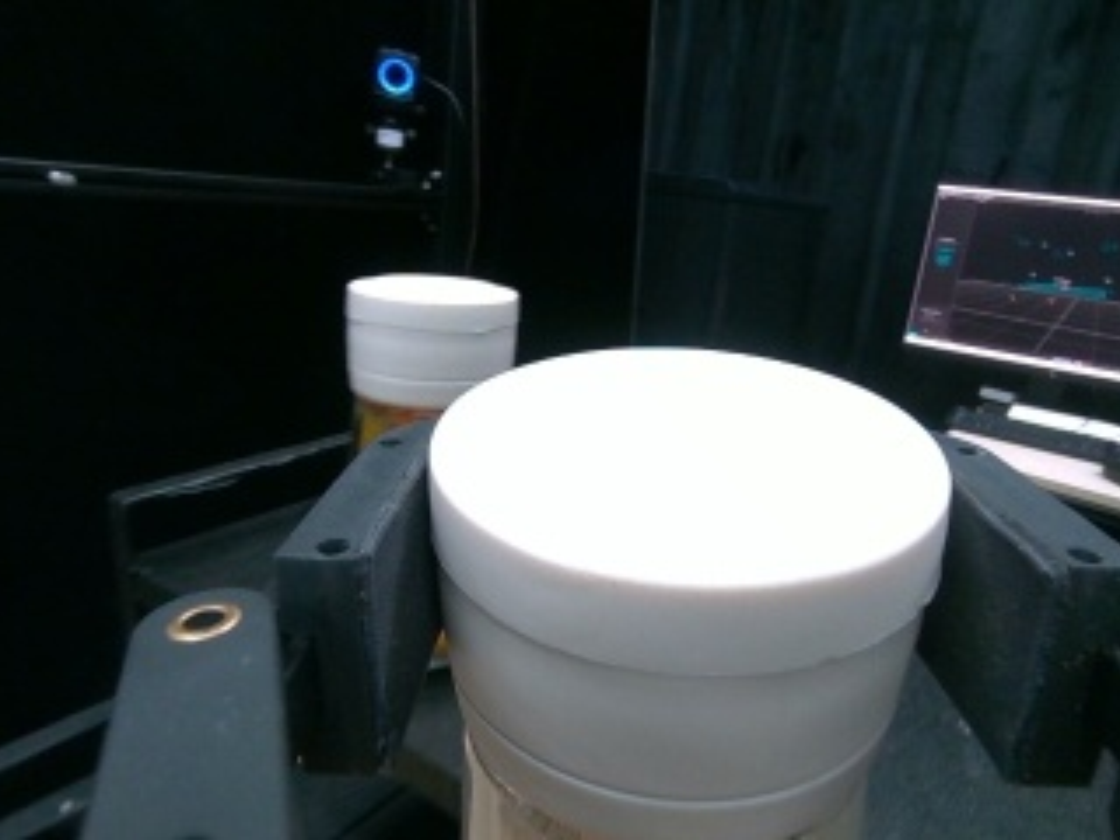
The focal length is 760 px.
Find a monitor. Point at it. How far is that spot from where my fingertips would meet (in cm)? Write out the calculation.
Where the fingertips would meet: pixel (660, 464), depth ~ 11.2 cm
Monitor: pixel (1093, 288), depth ~ 168.9 cm
Ahead = object depth - fingertip depth = 168.9 - 11.2 = 157.7 cm
Right of the fingertips ~ 109.2 cm
Down from the fingertips ~ -29.9 cm
Total distance = sqrt(ahead**2 + right**2 + down**2) = sqrt(157.7**2 + 109.2**2 + (-29.9)**2) = 194.1 cm
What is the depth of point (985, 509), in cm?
8.0
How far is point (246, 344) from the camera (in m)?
1.193
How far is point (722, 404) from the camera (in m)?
0.094
